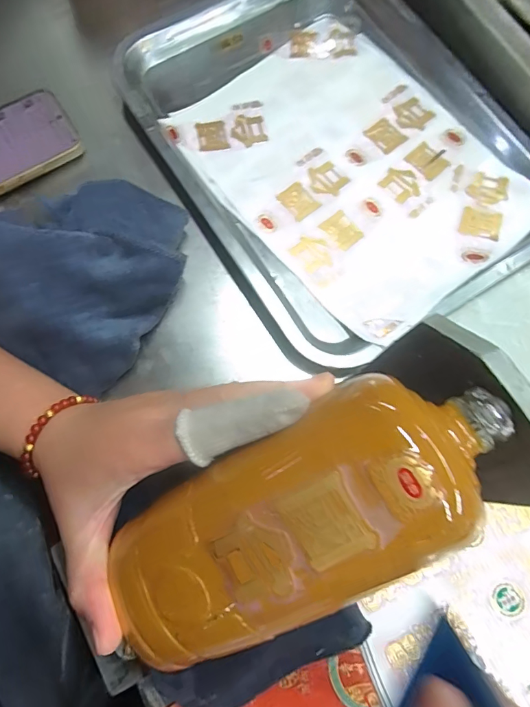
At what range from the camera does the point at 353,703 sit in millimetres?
251

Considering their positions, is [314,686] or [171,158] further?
[171,158]

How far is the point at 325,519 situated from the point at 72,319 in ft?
0.709

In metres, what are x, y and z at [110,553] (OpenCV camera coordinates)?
(-0.076, 0.098, 0.192)

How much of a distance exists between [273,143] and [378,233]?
0.402 feet

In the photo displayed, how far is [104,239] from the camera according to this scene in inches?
11.09

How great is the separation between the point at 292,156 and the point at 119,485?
11.98 inches

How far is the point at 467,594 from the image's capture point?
0.273 m

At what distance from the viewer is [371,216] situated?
1.170 feet

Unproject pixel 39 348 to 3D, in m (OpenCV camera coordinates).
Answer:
(-0.160, -0.003, 0.278)

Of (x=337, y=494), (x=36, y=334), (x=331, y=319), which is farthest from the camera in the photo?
(x=331, y=319)

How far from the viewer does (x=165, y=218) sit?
0.317 m

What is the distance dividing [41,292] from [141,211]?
9.7 cm

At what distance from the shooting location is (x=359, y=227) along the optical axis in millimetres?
353

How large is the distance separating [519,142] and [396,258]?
5.79 inches

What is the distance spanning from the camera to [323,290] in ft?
1.106

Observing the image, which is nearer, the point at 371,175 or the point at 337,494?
the point at 337,494

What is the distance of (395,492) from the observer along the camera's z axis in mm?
149

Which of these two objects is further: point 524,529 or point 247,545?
point 524,529

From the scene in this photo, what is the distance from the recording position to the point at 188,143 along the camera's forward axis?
1.174 feet

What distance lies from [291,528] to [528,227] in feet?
1.074

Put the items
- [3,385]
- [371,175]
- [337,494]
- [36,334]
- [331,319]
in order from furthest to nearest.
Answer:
[371,175] → [331,319] → [36,334] → [3,385] → [337,494]

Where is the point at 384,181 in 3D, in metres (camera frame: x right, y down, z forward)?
(0.099, -0.145, 0.365)
